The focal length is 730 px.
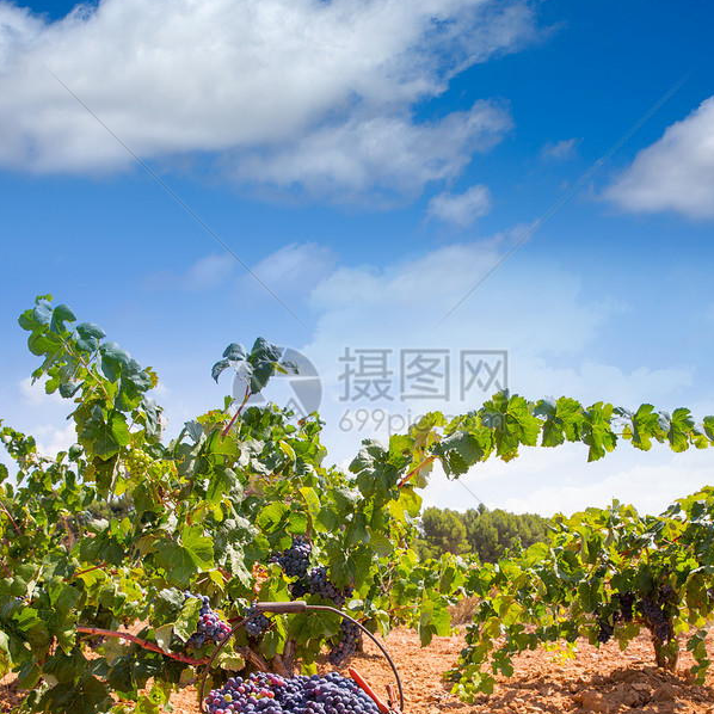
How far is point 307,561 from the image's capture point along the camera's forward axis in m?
3.78

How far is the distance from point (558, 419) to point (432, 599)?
1.79 metres

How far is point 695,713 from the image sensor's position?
14.7 feet

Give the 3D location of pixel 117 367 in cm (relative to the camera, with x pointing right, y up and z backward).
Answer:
(-92, -5, -283)

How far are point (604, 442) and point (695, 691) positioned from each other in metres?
2.82

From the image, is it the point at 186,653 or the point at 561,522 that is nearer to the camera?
the point at 186,653

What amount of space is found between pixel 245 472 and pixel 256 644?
96 cm

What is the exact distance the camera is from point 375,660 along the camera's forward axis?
271 inches

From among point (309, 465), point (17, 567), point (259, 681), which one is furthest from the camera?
point (309, 465)

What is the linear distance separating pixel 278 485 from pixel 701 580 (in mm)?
2990

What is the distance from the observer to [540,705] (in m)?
4.83

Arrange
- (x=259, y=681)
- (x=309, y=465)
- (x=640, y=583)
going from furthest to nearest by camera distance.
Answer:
(x=640, y=583), (x=309, y=465), (x=259, y=681)

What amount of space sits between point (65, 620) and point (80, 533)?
3.46m

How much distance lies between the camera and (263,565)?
3812 millimetres

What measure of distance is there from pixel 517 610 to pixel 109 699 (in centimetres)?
305

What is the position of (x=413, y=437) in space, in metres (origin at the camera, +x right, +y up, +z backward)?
(0.26, -0.37, -3.27)

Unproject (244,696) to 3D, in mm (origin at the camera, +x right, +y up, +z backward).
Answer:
(-414, -1253, -2625)

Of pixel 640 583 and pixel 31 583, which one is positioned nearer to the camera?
pixel 31 583

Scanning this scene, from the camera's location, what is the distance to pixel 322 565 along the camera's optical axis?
3.75 m

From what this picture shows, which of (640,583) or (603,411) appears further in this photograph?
(640,583)

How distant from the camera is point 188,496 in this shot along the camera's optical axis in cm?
320

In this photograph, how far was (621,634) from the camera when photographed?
5364 mm

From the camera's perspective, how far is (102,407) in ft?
9.77
